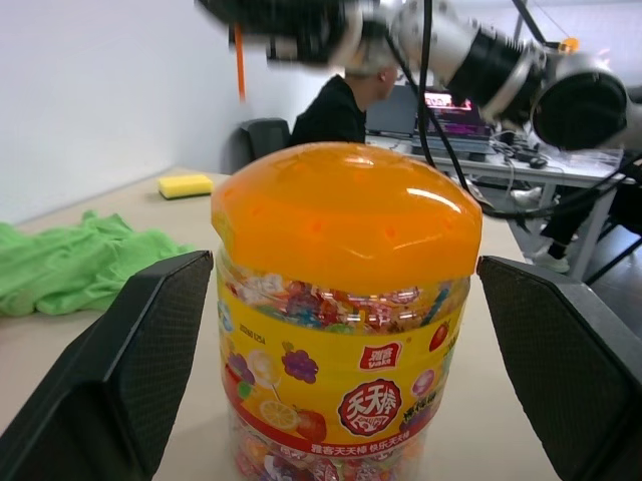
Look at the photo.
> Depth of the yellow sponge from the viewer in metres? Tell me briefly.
Around 0.770 m.
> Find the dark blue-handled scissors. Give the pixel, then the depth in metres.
I'd need a view that shows the dark blue-handled scissors, and this one doesn't.
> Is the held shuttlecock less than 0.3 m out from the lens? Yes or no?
There isn't a held shuttlecock in this view.
